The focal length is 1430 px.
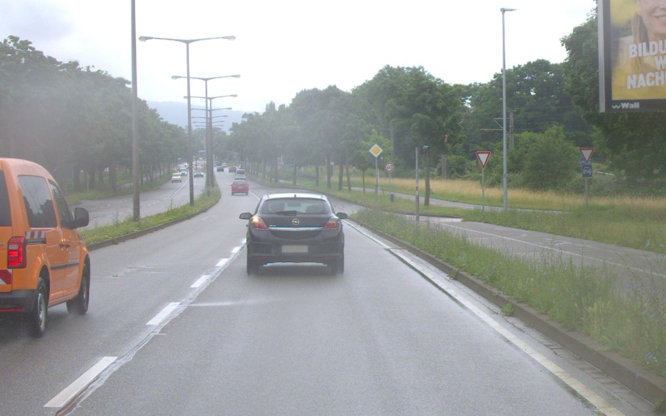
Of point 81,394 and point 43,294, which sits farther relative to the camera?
point 43,294

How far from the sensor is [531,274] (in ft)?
59.6

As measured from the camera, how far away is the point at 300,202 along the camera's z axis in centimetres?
2389

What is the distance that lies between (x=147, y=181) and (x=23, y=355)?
39105 mm

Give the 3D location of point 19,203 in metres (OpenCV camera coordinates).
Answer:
(-2.84, -0.04, 12.97)

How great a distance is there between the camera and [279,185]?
23.8 meters

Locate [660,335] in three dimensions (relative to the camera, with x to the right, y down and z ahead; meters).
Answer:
(2.49, 0.96, 10.82)

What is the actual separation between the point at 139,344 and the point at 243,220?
10603 millimetres

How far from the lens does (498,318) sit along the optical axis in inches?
639

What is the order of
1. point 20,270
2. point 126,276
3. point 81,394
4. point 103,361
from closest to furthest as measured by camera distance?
point 81,394 → point 103,361 → point 20,270 → point 126,276

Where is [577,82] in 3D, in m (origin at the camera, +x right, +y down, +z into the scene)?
(11.36, -5.80, 66.35)

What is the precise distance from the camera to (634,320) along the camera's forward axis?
13.0 meters

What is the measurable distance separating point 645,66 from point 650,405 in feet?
53.6

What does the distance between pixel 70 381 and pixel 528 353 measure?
4.12 metres

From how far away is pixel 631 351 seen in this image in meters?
11.7

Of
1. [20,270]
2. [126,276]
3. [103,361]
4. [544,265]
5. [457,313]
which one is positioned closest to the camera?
[103,361]

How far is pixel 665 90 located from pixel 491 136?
35068 mm

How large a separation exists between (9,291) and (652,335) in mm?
5714

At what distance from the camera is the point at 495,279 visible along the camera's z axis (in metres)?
20.6

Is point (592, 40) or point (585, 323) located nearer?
point (585, 323)

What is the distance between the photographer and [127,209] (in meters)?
46.0

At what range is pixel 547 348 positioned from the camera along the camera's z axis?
43.6ft

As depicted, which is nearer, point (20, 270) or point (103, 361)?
point (103, 361)
